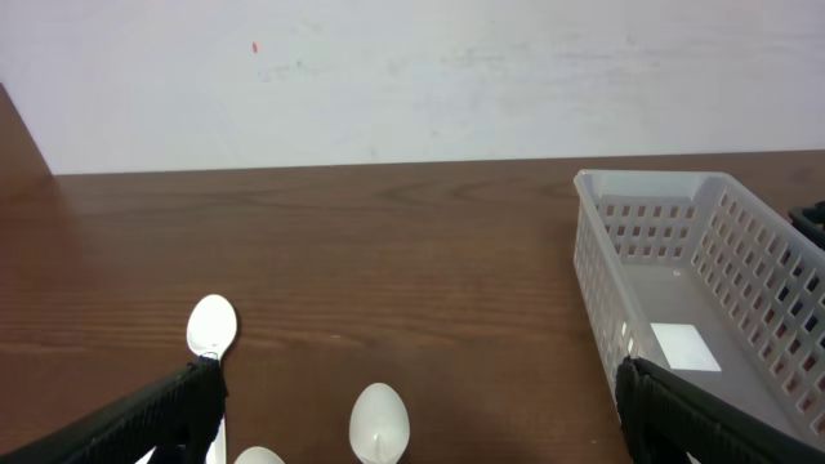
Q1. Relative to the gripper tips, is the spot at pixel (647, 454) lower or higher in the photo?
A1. In the photo, the spot at pixel (647, 454) appears lower than the gripper tips.

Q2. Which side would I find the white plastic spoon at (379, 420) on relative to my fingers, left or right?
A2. Left for the white plastic spoon at (379, 420).

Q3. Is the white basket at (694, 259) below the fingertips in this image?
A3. No.

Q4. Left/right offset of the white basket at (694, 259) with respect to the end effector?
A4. 24.9 cm right, more or less.

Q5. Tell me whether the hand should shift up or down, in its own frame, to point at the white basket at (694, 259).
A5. Go down.

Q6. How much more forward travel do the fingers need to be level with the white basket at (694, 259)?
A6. About 25.3 cm, forward only.

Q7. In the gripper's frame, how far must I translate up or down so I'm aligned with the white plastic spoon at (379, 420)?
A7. The gripper should go 15.3 cm down.

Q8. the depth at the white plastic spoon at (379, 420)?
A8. Roughly 26.7 cm from the viewpoint.

